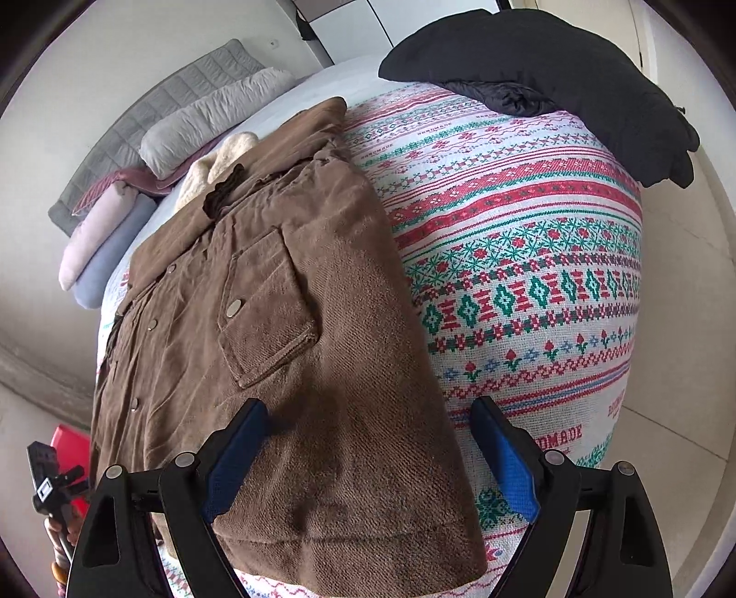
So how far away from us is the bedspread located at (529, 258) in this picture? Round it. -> About 5 inches
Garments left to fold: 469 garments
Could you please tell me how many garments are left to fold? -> 469 garments
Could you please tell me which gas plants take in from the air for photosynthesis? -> Plants take in carbon dioxide for photosynthesis.
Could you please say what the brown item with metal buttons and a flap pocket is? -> A brown jacket
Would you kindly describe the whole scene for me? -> A bed with a colourful patterned cover has a brown button-up garment spread out on it, with a bundle of black fabric near the far right side. Several pillows and a grey quilted headboard are at the upper left. Two black gripper fingers with blue pads reach in from the bottom edge.
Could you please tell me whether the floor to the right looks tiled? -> Yes, the floor on the right has pale tiles with visible joints.
